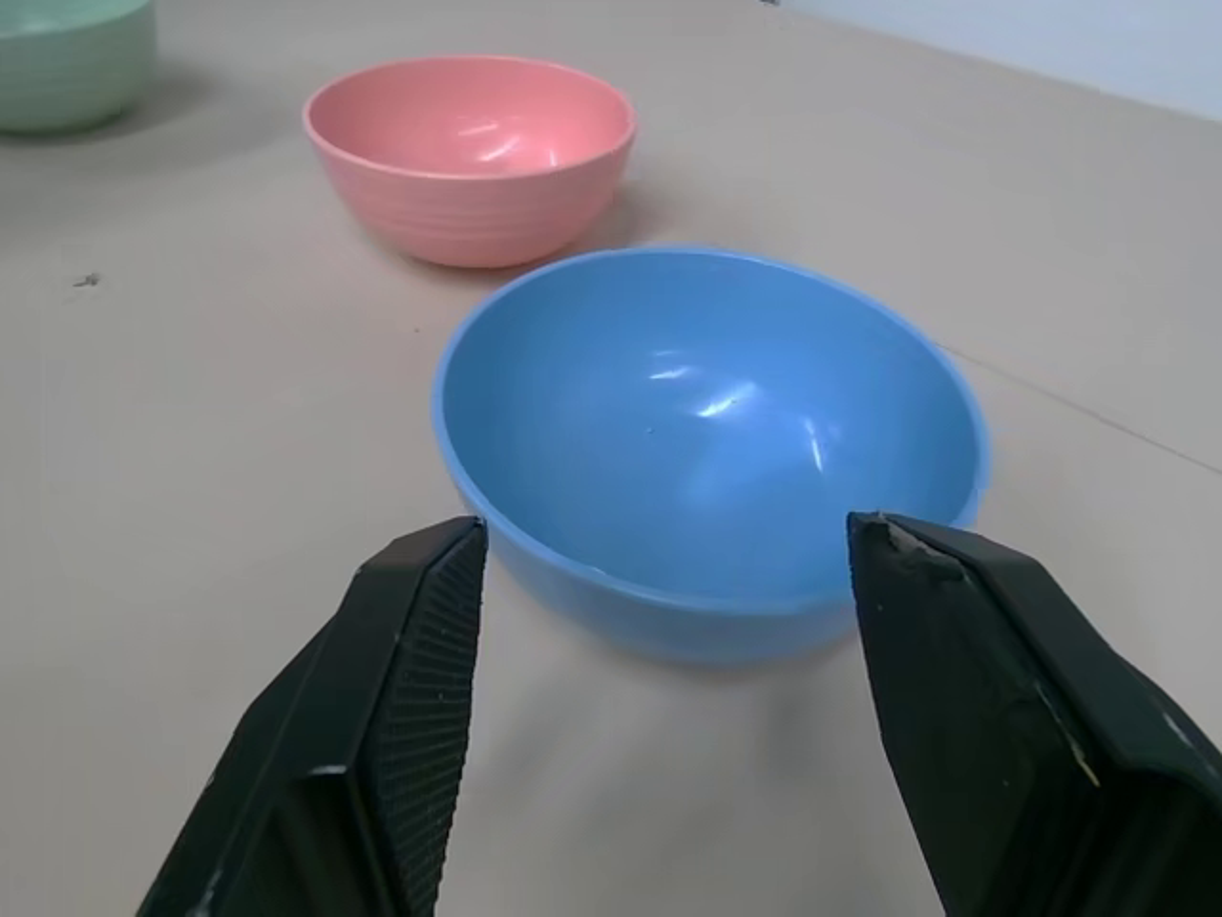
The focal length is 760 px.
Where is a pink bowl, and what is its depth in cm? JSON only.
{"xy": [464, 199], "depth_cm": 27.3}
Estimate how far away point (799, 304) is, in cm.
24.1
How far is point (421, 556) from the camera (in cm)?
8.0
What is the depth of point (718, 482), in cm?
23.5
